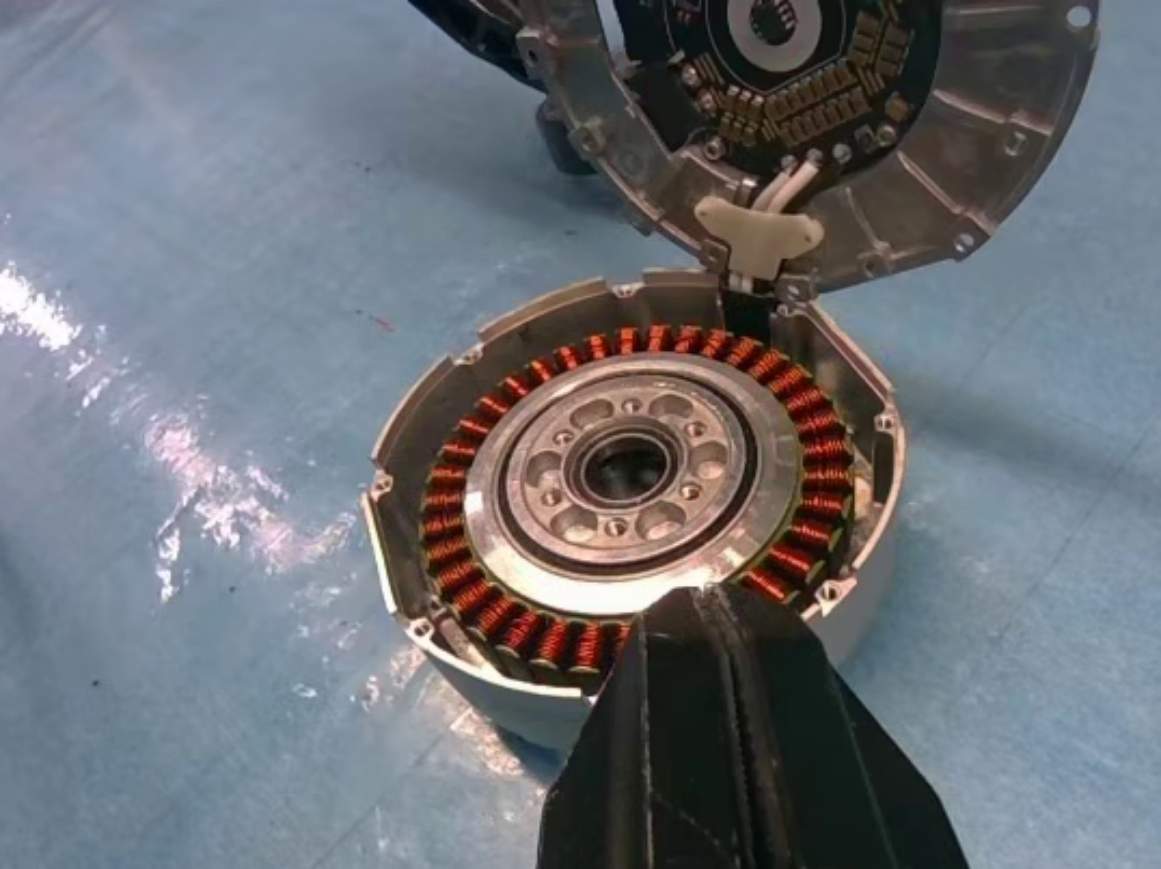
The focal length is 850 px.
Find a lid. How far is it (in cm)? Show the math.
Position in the image: (818, 145)
Edge pixels: (579, 149), (1056, 149)
Size in the image = 1056 − 579 = 477 px
Real size ≈ 8.5 cm
Depth = focal length × real size / size in the image = 850 × 8.5 / 477 = 15.1 cm
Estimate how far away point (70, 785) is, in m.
0.18
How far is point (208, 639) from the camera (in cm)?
19.5
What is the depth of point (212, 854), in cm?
16.4
